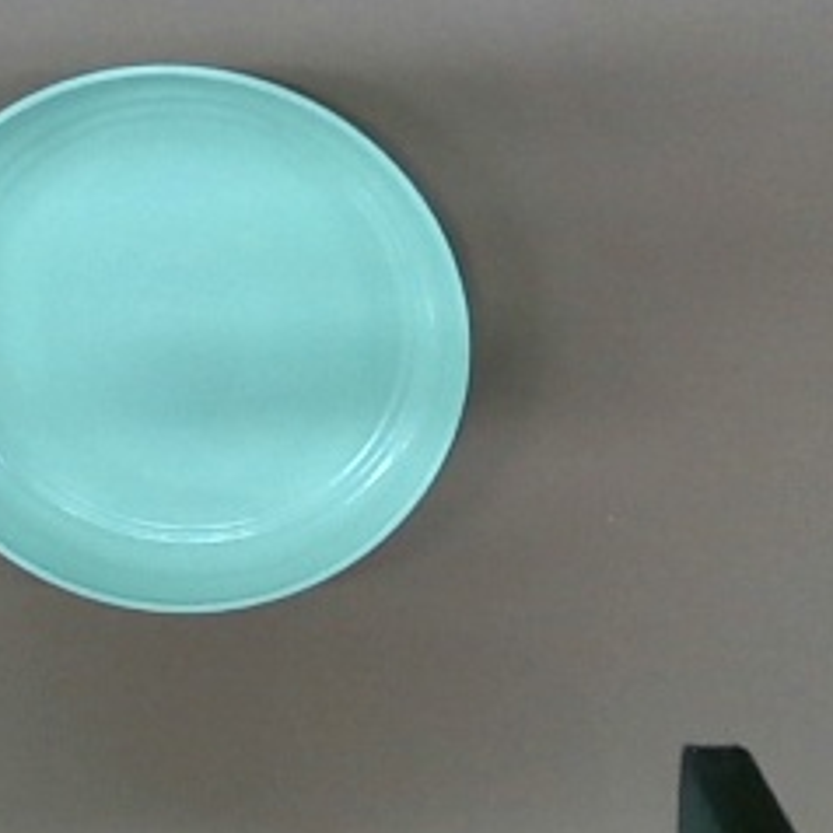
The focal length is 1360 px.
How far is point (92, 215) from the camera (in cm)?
46.4
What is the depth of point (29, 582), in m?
0.512
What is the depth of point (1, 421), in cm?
48.0
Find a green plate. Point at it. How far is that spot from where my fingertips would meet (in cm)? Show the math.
Where the fingertips would meet: pixel (282, 776), depth ≈ 16.4 cm
Green plate: pixel (173, 302), depth ≈ 47.5 cm
Ahead = object depth - fingertip depth = 47.5 - 16.4 = 31.1 cm
Right of the fingertips ≈ -5.8 cm
Down from the fingertips ≈ -4.9 cm
Distance = √(ahead² + right² + down²) = √(31.1² + (-5.8)² + (-4.9)²) = 32.0 cm
